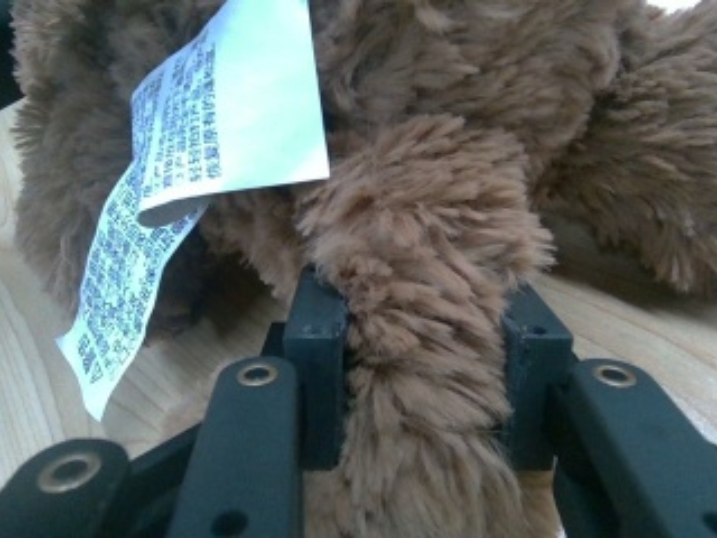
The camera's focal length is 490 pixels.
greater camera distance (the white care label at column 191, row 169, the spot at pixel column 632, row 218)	The spot at pixel column 632, row 218.
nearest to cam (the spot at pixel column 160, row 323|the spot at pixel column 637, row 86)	The spot at pixel column 637, row 86.
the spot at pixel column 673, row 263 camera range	12.5 centimeters.
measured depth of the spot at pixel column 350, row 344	7.9 centimeters.
